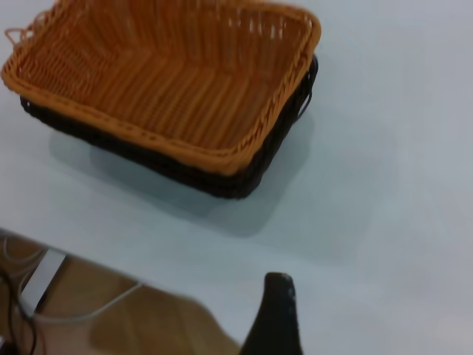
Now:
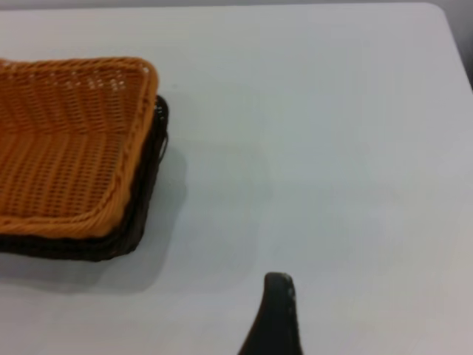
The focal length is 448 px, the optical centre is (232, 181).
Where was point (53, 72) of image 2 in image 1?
[219, 6]
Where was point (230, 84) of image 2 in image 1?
[382, 57]
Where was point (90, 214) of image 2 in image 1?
[228, 151]
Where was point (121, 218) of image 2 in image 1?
[248, 163]
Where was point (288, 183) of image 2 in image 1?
[417, 174]
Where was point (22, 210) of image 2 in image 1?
[160, 131]
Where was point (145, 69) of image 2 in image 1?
[310, 23]
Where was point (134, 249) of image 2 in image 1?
[246, 196]
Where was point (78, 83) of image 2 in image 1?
[239, 22]
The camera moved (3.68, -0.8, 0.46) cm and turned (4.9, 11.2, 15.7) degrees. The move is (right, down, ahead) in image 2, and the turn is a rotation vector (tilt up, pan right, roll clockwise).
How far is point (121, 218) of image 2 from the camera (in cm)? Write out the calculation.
Match in image 1: (248, 163)
Lens distortion: small
With the camera's turn undone = (248, 163) rotated by (-4.9, -11.2, -15.7) degrees = (161, 209)
Disparity in x = 161 - 121 = 40 px
Pixels from centre = 161 - 232 = -71 px
Depth = (focal length × move right - pixels from centre × move ahead) / disparity = (448 × 3.68 - (-71) × 0.46) / 40 = (1648.64 - (-32.66)) / 40 = 1681.3 / 40 = 42.0 cm
